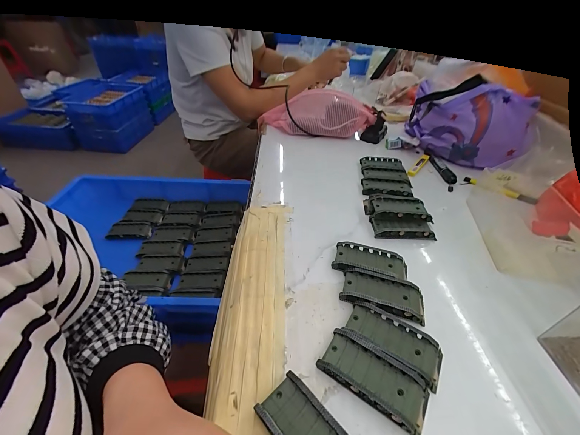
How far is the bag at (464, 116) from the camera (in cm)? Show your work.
Edge pixels: (415, 101), (530, 142)
Real span ≈ 27.7 cm
Apparent span = √((530 − 415)² + (142 − 101)²) = 122 px
Focal length ≈ 250 px
Distance = focal length × real span ÷ apparent span = 250 × 27.7 ÷ 122 = 56.8 cm
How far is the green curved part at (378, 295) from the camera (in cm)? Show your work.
Edge pixels: (344, 282), (423, 308)
Real span ≈ 10.2 cm
Apparent span = √((423 − 344)² + (308 − 282)²) = 83 px
Distance = focal length × real span ÷ apparent span = 250 × 10.2 ÷ 83 = 30.7 cm
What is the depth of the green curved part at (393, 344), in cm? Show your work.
Edge pixels: (353, 306), (440, 370)
Real span ≈ 11.3 cm
Apparent span = √((440 − 353)² + (370 − 306)²) = 108 px
Distance = focal length × real span ÷ apparent span = 250 × 11.3 ÷ 108 = 26.2 cm
